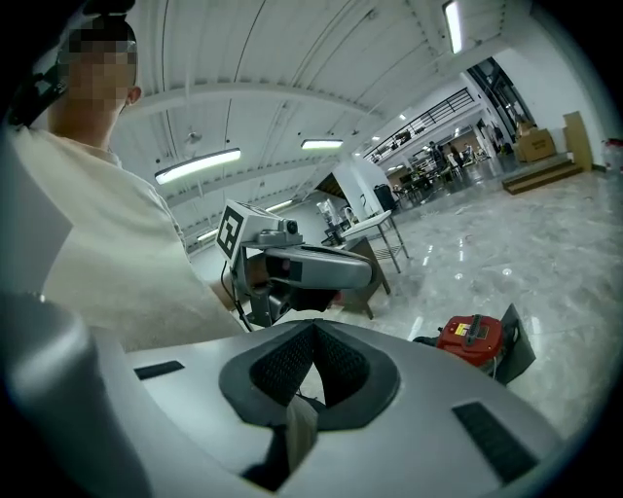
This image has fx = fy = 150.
Operator: Depth of point (242, 161) from the viewer? A rough figure will do.
Robot: 8 feet
Operator: How far is point (374, 203) from me, looking through this camera? A rough figure will do.
Robot: 14 feet
Operator: Point (346, 134) closer than 20 feet to the lens?
Robot: Yes
Operator: So how far away from us is point (381, 331) in this picture? A rough figure will do.
Robot: 4 feet
Operator: Need the farther of point (255, 197) and point (264, 313) from the camera.
Robot: Point (255, 197)
